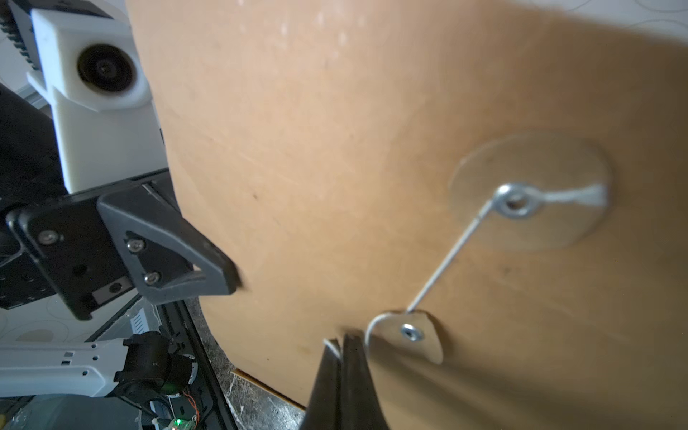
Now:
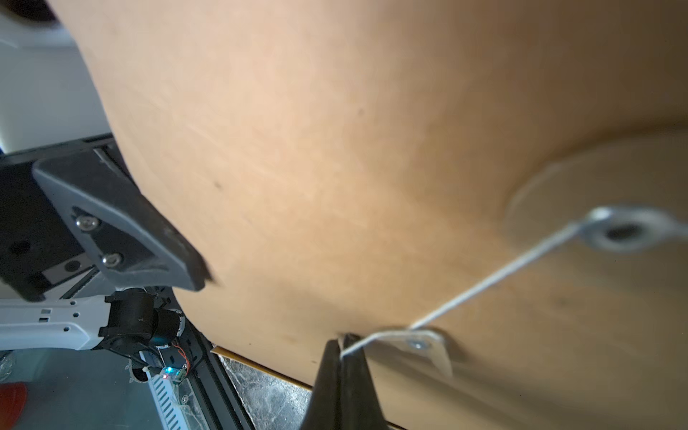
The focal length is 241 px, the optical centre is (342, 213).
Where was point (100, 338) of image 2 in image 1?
[115, 383]
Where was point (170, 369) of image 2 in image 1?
[179, 421]
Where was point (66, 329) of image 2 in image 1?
[84, 373]
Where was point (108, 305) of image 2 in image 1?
[125, 349]
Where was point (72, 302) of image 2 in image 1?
[93, 345]
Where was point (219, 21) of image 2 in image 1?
[240, 89]
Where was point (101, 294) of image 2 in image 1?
[121, 337]
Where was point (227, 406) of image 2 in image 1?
out of view
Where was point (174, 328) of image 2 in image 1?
[186, 375]
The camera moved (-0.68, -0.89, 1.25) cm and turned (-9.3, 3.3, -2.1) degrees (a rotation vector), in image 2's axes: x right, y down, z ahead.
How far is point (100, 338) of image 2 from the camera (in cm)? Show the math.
Match in image 1: (115, 383)
Lens distortion: small, but non-square pixels can throw off triangulation
Estimated depth ≈ 35.6 cm
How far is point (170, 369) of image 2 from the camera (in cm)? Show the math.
Match in image 1: (179, 421)
Lens distortion: small, but non-square pixels can throw off triangulation
Estimated depth ≈ 45.6 cm
